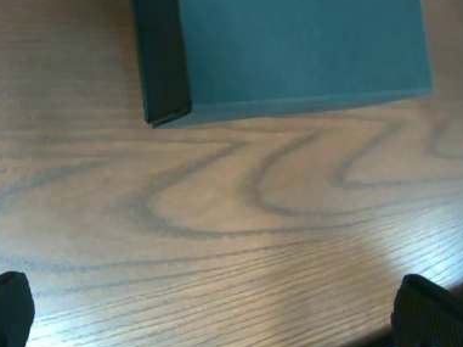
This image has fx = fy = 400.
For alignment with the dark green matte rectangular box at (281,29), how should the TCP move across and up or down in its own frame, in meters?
0.044 m right; 0.034 m up

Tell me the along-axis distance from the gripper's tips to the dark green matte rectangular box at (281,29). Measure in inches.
7.1 in

